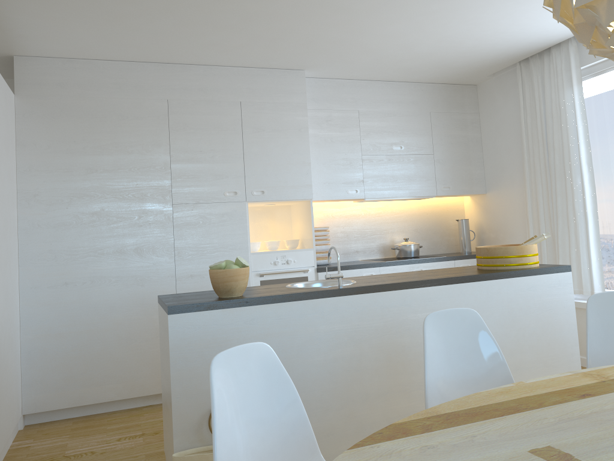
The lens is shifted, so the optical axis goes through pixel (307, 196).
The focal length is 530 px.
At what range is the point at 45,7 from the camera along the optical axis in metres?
3.21

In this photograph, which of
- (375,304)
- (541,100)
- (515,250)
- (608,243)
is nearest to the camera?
(375,304)

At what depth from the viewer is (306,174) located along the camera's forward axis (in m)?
4.64

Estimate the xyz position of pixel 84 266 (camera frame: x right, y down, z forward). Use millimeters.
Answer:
(-1664, 522, 3974)

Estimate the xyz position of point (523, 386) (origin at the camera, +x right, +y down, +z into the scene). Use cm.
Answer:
(67, 58, 163)

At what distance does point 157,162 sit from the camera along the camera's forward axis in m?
4.22

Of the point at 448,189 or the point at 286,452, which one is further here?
the point at 448,189

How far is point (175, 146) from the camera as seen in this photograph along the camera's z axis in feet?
14.1

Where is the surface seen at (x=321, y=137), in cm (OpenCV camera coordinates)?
(14, -55, 494)

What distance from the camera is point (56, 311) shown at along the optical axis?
12.7 feet

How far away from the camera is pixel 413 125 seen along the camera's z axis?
5.29 metres

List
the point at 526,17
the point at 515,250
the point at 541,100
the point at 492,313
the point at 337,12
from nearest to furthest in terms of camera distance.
the point at 492,313 < the point at 515,250 < the point at 337,12 < the point at 526,17 < the point at 541,100

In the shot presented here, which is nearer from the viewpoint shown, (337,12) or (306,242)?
(337,12)

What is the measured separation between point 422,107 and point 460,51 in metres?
0.92

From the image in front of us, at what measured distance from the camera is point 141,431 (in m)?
3.54

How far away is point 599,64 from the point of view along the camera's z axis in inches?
168

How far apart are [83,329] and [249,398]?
2760mm

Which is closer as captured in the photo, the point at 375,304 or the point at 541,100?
the point at 375,304

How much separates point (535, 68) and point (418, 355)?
3121mm

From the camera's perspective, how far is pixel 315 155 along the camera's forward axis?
491 centimetres

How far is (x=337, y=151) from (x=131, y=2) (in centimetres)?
235

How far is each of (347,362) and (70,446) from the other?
1.96m

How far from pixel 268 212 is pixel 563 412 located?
12.7 feet
